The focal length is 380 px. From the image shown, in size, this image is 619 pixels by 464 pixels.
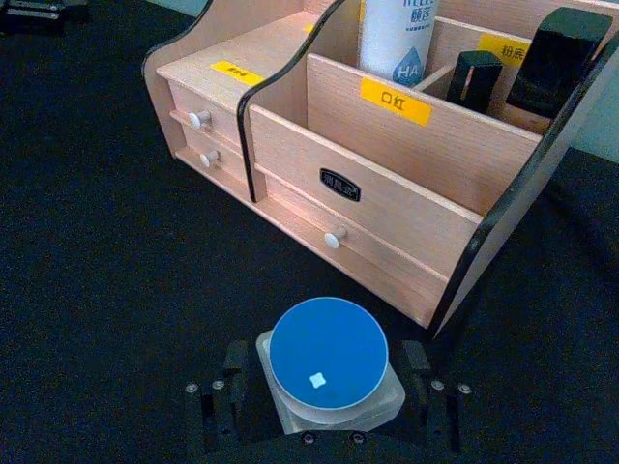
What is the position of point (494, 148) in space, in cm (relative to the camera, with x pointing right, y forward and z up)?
(10.2, 20.6, 4.6)

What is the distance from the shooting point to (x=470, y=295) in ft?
0.820

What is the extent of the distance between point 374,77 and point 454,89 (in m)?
0.048

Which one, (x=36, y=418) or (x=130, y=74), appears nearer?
(x=36, y=418)

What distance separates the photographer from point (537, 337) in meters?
0.228

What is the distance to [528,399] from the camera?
0.206 metres

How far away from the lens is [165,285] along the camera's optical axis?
264mm

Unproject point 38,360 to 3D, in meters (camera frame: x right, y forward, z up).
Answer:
(-0.164, 0.230, -0.078)

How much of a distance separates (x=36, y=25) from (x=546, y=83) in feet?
1.229

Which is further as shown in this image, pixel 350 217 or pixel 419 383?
pixel 350 217

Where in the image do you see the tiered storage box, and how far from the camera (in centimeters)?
[387, 188], 19.9 centimeters

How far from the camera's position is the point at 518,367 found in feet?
0.713

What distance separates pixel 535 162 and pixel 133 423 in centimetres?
24.5

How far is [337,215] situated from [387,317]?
73 mm

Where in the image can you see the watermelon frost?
[329, 351]

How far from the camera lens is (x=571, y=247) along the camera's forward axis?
0.893 feet

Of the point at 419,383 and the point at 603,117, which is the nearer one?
the point at 419,383

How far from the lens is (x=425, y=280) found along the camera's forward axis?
0.226m

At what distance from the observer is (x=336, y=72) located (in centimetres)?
25.1
